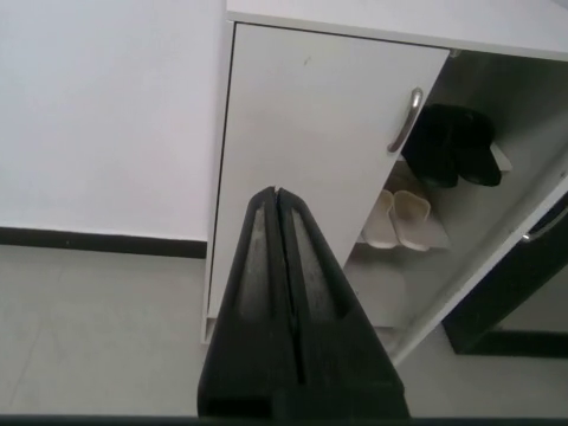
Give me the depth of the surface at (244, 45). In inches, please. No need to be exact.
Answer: 16
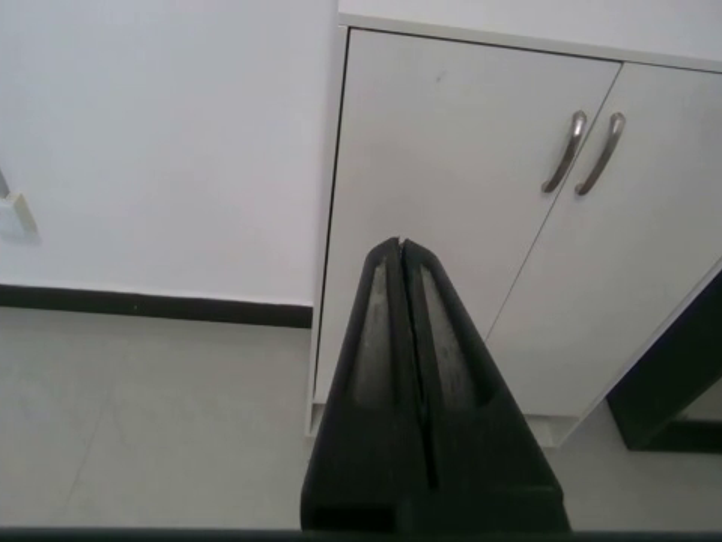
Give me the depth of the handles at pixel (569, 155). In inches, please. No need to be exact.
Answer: 18
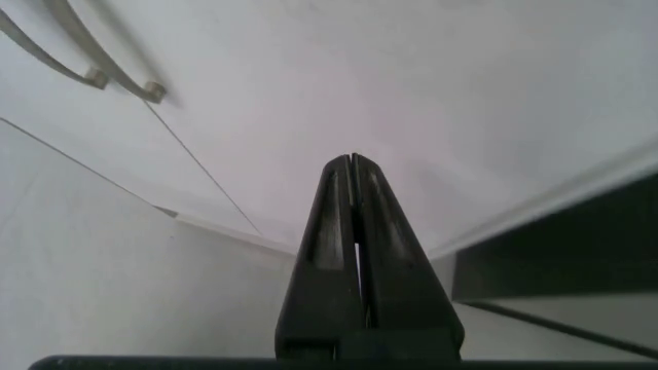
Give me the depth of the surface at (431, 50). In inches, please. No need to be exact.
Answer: 7
